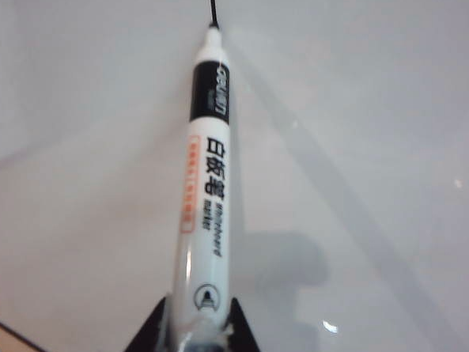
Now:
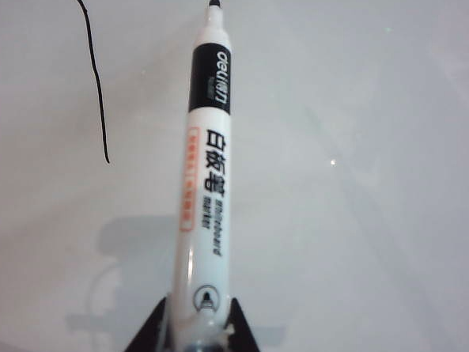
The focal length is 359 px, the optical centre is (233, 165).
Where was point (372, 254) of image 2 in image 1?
out of view
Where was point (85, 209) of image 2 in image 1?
hidden
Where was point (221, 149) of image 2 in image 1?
moved
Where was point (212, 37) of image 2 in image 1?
moved
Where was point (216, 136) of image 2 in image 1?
moved
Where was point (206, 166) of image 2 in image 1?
moved
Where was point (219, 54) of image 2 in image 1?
moved
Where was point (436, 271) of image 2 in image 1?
out of view
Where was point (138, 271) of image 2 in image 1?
[250, 294]
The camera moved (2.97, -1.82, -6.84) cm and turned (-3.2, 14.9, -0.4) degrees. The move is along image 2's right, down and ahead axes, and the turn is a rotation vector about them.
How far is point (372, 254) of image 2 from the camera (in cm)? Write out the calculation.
In image 1: out of view, so can't triangulate
Depth by eye ≈ 25.3 cm
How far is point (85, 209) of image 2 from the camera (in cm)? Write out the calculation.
In image 1: hidden, so can't triangulate
Depth by eye ≈ 29.5 cm
